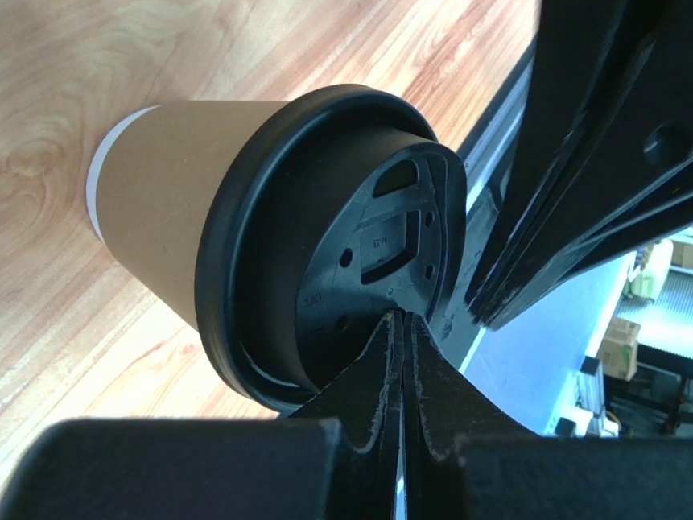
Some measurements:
1. Which one is closer up, the surface at (189, 225) or the surface at (98, 278)?
The surface at (189, 225).
2. Estimate how far from the lens the surface at (497, 157) is. Report lengths in cm.
Around 39.3 centimeters.
3. Judging from the image, how far is the surface at (98, 278) from the surface at (189, 225)? Report lengths in cm.
Around 8.2 centimeters.
4. From this vantage point, how far off is the surface at (406, 44)? Report lengths in cm.
Around 28.5 centimeters.
5. How far would I have to move to get from the surface at (406, 44) to the surface at (290, 53) in a straight line? Report lengths in cm.
Around 8.6 centimeters.
6. Give the depth of the surface at (639, 71) relative to the camera. Report lengths in cm.
Around 8.9 centimeters.
